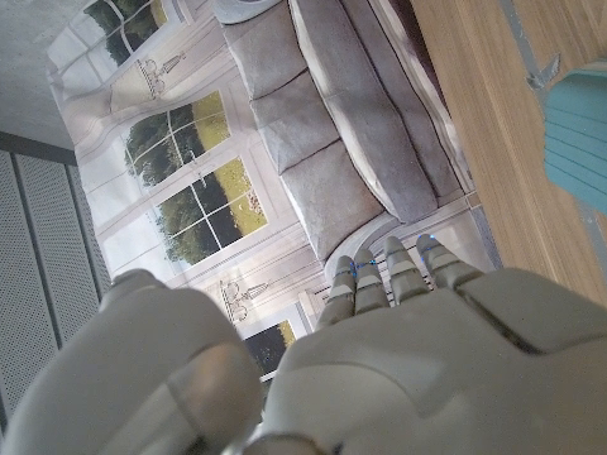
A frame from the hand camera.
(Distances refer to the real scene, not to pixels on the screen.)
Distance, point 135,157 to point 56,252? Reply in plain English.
That's roughly 94.5 centimeters.
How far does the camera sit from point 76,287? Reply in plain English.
Its depth is about 134.7 centimeters.
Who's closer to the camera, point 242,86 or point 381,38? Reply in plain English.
The closer one is point 381,38.
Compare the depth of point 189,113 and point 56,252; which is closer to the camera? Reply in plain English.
Point 189,113 sits closer.
